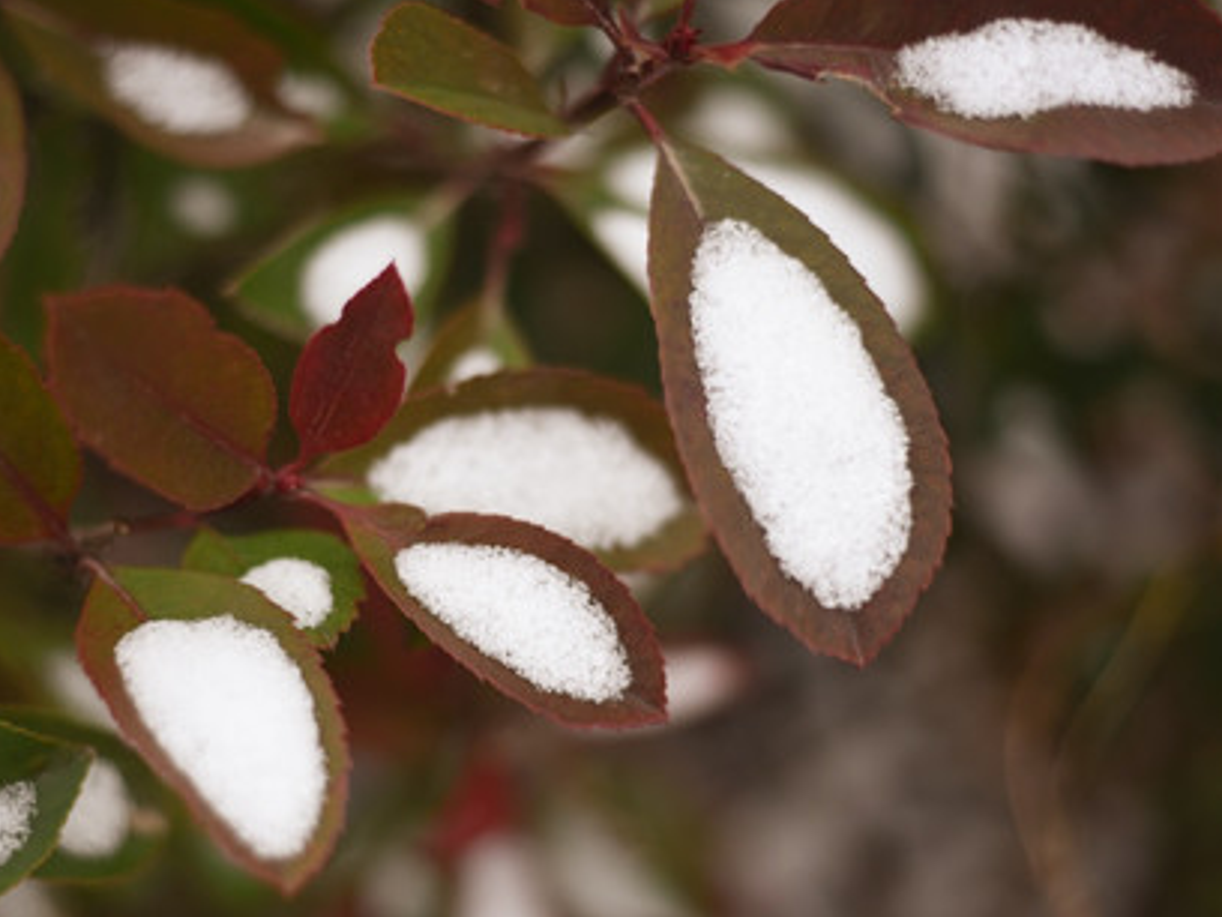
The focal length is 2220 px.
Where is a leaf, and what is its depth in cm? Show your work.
Location: (795, 409)
Edge pixels: (681, 145), (879, 648)
Size in the image = sqrt((879 - 681)**2 + (648 - 145)**2) = 541 px
Real size ~ 4.9 cm
Distance from the camera = focal length * real size / size in the image = 2220 * 4.9 / 541 = 20.1 cm
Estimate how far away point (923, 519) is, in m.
0.199
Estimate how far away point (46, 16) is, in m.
0.245
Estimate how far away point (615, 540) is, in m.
0.232
